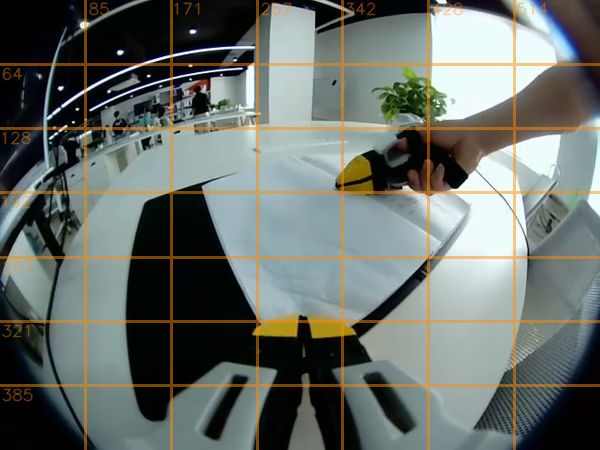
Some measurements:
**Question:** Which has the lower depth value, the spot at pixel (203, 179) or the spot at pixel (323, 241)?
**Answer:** the spot at pixel (323, 241)

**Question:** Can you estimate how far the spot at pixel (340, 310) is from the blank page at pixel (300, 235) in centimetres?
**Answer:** 8.6 centimeters

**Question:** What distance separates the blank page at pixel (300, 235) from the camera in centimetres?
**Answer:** 19.1 centimeters

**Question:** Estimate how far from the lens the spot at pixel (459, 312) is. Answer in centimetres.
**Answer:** 11.5 centimeters

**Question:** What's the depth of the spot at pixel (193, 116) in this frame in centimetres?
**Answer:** 339.8 centimeters

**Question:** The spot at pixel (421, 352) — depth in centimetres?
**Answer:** 9.6 centimeters

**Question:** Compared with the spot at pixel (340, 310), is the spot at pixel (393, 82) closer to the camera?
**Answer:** no

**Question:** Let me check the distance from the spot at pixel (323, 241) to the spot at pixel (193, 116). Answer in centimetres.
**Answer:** 470.5 centimeters

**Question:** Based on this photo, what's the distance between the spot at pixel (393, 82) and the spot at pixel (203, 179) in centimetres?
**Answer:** 288.3 centimeters

